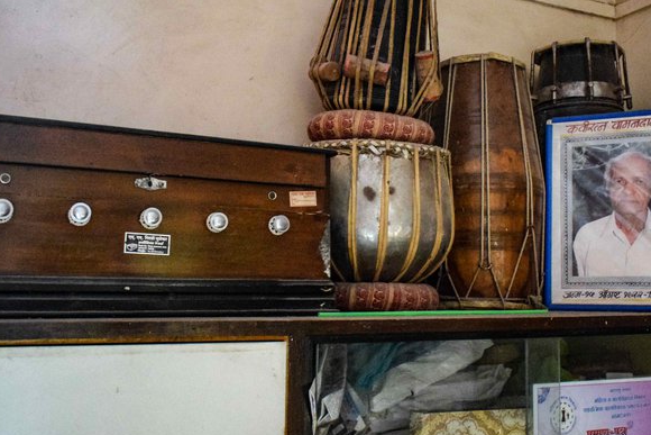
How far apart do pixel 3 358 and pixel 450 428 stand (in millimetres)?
824

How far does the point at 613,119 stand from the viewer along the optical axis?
5.73 feet

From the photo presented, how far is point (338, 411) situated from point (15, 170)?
697mm

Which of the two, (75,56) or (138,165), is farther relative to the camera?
(75,56)

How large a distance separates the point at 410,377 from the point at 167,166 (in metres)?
0.65

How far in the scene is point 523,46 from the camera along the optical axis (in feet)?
7.34

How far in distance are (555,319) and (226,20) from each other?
113 cm

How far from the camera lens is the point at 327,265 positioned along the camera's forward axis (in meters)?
1.26

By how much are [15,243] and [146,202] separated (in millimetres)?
204

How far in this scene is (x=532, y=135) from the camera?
181 cm

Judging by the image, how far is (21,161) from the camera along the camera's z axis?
103 cm

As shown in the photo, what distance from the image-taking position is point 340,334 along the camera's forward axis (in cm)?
119

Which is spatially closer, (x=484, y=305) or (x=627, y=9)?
(x=484, y=305)

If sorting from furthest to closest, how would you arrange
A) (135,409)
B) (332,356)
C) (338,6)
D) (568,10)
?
(568,10), (338,6), (332,356), (135,409)

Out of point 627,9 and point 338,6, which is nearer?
point 338,6

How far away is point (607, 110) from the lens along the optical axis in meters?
1.92

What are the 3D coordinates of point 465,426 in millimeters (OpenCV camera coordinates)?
(277, 414, 1353)

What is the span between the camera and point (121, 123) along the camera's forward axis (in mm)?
1701

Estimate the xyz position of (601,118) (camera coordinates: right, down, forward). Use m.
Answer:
(0.72, -0.26, 1.76)

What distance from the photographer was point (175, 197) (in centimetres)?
114

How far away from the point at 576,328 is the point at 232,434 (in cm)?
76

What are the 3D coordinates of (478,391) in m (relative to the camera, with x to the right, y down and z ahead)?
(0.32, 0.36, 1.43)

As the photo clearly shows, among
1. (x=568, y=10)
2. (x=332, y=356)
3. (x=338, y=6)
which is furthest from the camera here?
(x=568, y=10)
